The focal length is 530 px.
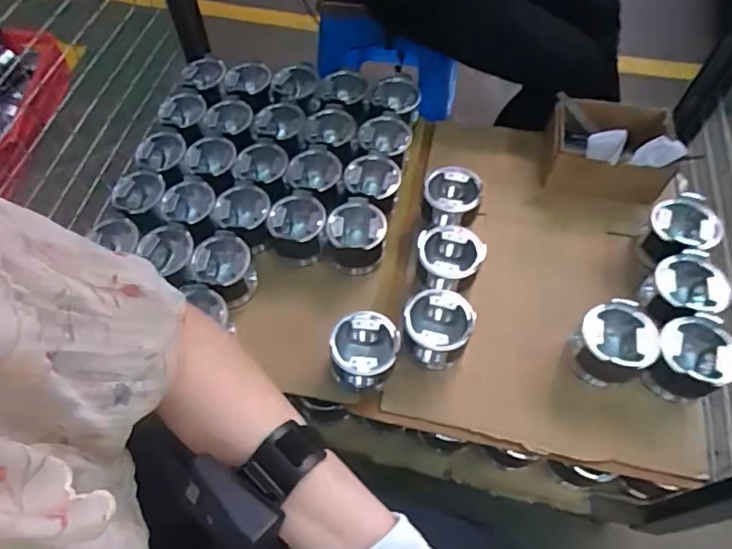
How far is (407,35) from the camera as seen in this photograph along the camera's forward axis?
1.072m

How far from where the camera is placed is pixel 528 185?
104.8 centimetres

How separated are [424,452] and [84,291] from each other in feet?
2.370

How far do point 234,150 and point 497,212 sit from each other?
0.522 m

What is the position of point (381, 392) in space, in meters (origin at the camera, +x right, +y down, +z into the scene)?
(0.022, 0.182, 0.822)

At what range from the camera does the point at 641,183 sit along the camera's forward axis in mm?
983

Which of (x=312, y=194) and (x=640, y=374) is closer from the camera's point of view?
(x=640, y=374)

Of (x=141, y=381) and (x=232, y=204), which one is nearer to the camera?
(x=141, y=381)

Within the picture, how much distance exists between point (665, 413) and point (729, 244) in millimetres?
285

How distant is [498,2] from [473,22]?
0.205 ft

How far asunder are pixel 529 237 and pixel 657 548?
59.4cm

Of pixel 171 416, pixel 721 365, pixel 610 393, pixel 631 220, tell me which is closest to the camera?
pixel 171 416

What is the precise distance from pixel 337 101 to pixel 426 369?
539 millimetres

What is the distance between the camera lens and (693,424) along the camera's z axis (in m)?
0.814

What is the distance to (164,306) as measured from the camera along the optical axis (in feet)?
1.091

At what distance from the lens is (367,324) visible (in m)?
0.774

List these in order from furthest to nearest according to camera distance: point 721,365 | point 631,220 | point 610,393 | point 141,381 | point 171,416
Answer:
point 631,220
point 610,393
point 721,365
point 171,416
point 141,381

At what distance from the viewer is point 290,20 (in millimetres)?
1842

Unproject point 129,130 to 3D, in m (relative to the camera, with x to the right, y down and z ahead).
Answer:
(-0.449, -0.273, 0.965)

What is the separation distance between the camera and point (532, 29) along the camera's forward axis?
3.251 feet

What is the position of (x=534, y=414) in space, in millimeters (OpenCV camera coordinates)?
(260, 218, 851)

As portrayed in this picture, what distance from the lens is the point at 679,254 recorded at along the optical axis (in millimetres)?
837

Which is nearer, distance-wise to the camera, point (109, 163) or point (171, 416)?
point (171, 416)
